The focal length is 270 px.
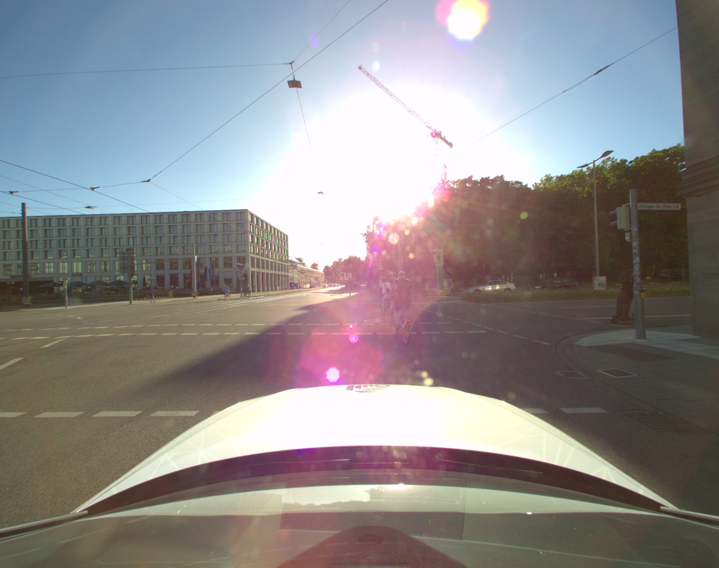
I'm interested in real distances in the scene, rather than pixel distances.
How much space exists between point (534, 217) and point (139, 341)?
126 ft

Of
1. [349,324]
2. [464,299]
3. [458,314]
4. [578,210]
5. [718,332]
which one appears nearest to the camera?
[718,332]

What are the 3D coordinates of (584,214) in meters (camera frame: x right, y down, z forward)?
(27.03, -8.19, 32.98)

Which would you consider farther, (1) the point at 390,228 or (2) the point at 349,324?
(1) the point at 390,228

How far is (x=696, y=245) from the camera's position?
238 inches

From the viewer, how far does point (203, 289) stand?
65948mm

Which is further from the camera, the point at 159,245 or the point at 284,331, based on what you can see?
the point at 159,245

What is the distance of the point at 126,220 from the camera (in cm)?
7465

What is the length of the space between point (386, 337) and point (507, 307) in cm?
890

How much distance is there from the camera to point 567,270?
73.0 meters

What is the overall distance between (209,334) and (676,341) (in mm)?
11797

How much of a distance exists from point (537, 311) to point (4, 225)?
12607cm

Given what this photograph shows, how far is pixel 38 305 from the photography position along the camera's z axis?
34.4m

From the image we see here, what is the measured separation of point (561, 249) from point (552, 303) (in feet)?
83.1

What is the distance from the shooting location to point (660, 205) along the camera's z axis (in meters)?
6.31

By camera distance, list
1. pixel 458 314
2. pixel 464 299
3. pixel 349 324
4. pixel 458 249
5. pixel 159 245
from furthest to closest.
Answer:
pixel 159 245, pixel 458 249, pixel 464 299, pixel 458 314, pixel 349 324

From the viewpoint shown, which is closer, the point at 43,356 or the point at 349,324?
the point at 43,356

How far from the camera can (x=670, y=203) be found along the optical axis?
20.7 ft

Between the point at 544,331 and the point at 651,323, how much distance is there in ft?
12.5

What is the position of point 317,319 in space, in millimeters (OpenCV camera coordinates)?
(-1969, 1534, 11188)

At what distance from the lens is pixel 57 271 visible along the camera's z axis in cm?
7446

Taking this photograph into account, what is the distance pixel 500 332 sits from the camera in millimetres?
7847

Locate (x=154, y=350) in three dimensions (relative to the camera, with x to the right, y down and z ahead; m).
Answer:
(-4.94, 1.57, 6.32)
